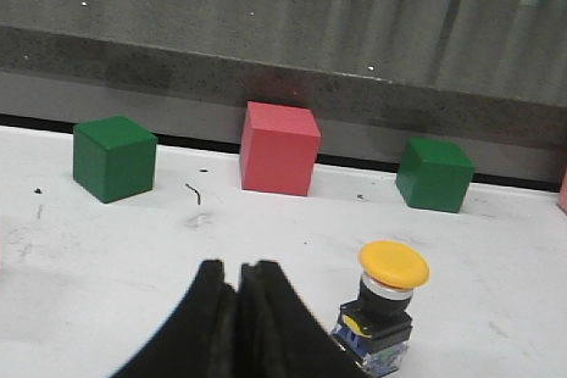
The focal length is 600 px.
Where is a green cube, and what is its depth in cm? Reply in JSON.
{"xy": [114, 146], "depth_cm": 45.3}
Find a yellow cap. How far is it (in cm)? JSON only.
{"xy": [395, 265], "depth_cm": 32.4}
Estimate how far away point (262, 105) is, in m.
0.549
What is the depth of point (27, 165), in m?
0.504
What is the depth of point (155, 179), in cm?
51.6
